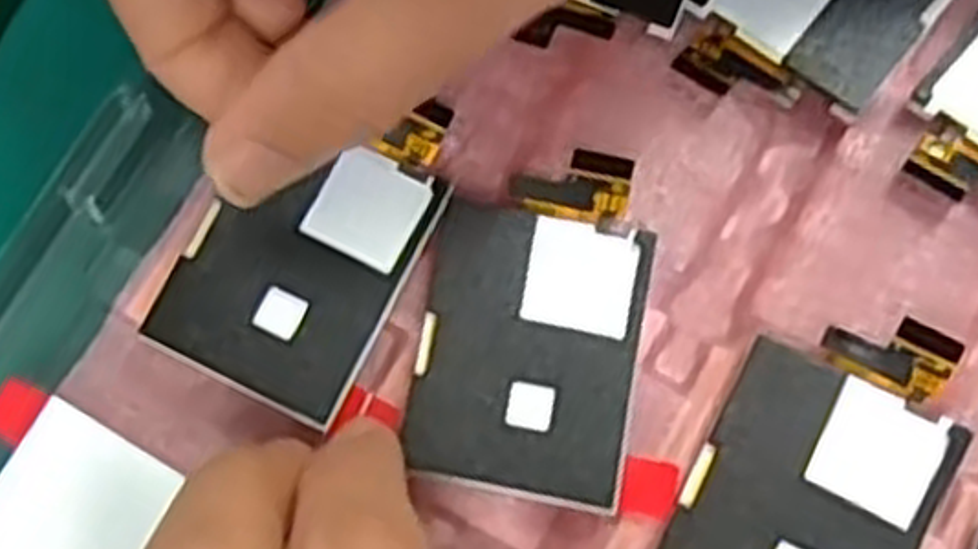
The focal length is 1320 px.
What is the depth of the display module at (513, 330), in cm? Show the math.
Endpoints: (582, 148), (532, 499)
Actual span ≈ 5.9 cm
Span in the image = √((582 − 532)² + (499 − 148)²) = 355 px
Depth = focal length × actual span / span in the image = 1320 × 5.9 / 355 = 21.9 cm
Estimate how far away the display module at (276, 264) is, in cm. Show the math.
Endpoints: (430, 99), (268, 403)
Actual span ≈ 5.8 cm
Span in the image = √((430 − 268)² + (403 − 99)²) = 344 px
Depth = focal length × actual span / span in the image = 1320 × 5.8 / 344 = 22.3 cm
